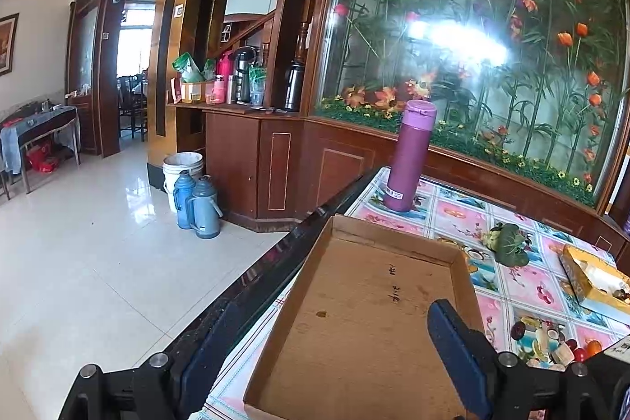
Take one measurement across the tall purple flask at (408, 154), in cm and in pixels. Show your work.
Real size ≈ 6.1 cm
Edges: (394, 151), (425, 159)
Size in the image = √((425 − 394)² + (159 − 151)²) = 32 px
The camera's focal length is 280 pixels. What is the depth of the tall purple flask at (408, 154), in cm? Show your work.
Depth = focal length × real size ÷ size in the image = 280 × 6.1 ÷ 32 = 53.4 cm
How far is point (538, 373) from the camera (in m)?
0.06
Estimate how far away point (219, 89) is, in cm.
146.4
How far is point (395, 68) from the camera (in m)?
1.22
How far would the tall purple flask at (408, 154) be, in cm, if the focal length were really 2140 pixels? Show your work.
Depth = focal length × real size ÷ size in the image = 2140 × 6.1 ÷ 32 = 407.9 cm
